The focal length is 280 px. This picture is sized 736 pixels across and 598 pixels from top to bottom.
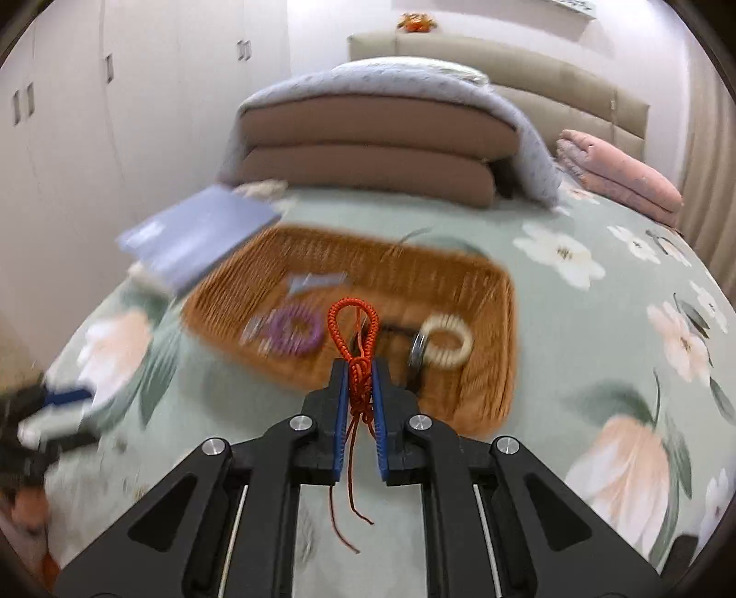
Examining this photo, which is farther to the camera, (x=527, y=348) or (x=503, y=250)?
(x=503, y=250)

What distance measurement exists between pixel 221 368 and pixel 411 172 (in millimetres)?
507

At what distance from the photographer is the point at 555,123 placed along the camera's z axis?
1.06 metres

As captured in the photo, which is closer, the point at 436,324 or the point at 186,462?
the point at 186,462

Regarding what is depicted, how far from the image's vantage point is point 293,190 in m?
0.64

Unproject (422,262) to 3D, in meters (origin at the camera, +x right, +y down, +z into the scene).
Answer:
(0.069, -0.035, 0.301)

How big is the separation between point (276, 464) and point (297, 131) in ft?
2.15

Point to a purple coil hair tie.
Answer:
(294, 333)

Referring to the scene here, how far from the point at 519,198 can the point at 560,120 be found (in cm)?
108.3

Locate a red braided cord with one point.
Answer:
[354,331]

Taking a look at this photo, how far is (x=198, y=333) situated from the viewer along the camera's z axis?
0.22 meters

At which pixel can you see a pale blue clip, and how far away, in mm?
(313, 282), 324 mm

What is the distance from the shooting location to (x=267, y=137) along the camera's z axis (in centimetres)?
58.4

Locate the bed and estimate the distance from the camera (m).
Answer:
(574, 349), 0.263 m

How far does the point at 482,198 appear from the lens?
0.54 metres

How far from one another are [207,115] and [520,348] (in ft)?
5.27

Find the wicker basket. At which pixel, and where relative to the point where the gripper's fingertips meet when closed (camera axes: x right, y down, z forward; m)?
(487,294), offset (0.132, -0.037, 0.145)

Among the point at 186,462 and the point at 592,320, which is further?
the point at 592,320

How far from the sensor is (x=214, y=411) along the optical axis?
226 millimetres

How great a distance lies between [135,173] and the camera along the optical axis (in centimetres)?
83.4

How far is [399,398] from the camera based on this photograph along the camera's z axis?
95mm

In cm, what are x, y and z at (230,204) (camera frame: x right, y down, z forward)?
(-24.6, -17.4, 48.7)
